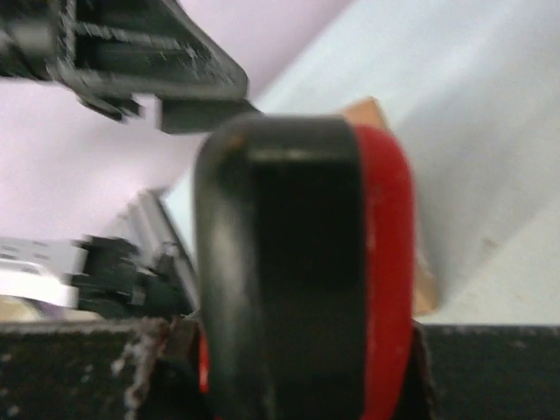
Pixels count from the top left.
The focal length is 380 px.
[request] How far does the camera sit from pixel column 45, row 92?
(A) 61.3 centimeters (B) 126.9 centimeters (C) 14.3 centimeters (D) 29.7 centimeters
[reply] (A)
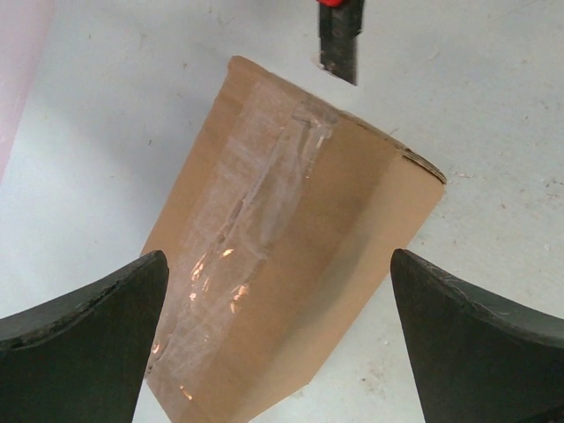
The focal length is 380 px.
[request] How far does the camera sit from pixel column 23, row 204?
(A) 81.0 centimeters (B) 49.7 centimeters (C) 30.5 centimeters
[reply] (B)
